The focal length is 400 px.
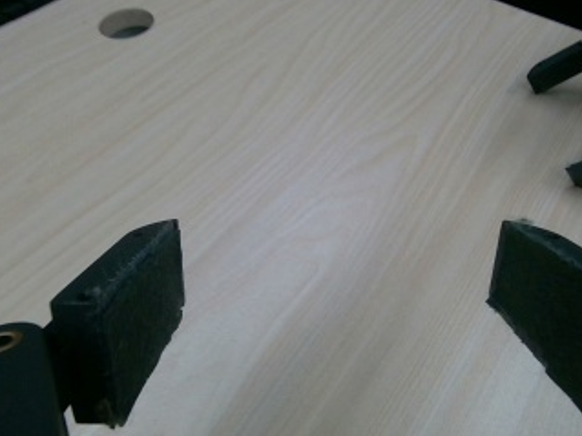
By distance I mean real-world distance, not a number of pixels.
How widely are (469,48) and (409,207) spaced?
0.186 m

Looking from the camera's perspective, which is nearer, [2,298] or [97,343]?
[97,343]

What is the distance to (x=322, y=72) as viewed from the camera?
326 millimetres

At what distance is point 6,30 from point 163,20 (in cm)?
14.1

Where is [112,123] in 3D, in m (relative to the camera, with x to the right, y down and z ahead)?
(-0.133, -0.071, 0.298)

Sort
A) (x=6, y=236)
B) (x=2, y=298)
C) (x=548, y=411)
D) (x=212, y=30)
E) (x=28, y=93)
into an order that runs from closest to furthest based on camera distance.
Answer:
(x=548, y=411), (x=2, y=298), (x=6, y=236), (x=28, y=93), (x=212, y=30)

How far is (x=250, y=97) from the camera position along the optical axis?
1.019ft

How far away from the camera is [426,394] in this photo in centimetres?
19.2

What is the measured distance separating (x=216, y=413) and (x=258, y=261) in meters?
0.082

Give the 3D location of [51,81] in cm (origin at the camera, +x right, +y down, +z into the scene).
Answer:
(-19.5, -11.2, 32.6)

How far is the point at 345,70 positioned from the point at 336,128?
6.9 cm

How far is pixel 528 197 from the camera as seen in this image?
10.05 inches

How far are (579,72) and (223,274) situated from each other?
1.002 feet

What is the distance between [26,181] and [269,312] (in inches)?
7.50

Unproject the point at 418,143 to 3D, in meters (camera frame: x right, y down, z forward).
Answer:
(0.092, -0.054, 0.282)

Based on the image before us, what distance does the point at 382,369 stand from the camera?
0.655 ft

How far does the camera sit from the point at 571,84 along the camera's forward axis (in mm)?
314

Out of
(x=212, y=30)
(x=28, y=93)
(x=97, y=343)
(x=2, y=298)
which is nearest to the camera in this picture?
(x=97, y=343)

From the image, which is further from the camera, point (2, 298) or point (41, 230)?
point (41, 230)

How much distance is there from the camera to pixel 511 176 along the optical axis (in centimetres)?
26.5

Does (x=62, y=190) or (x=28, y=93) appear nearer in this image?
(x=62, y=190)

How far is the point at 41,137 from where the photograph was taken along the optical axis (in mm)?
291

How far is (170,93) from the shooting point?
31.5 cm
